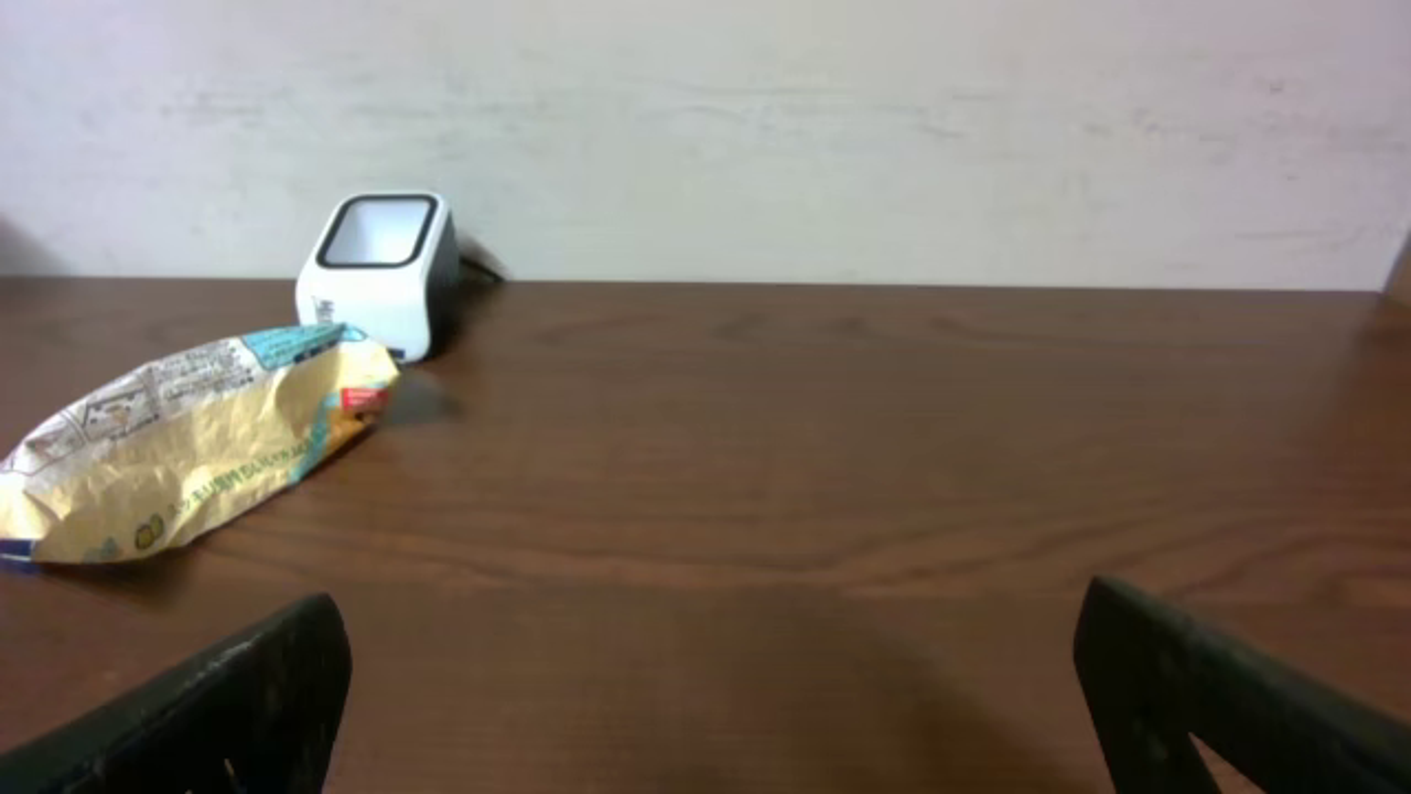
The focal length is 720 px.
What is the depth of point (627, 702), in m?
0.269
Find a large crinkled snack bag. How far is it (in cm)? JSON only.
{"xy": [212, 426], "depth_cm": 34.6}
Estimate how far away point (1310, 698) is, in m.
0.062
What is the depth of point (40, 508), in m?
0.274
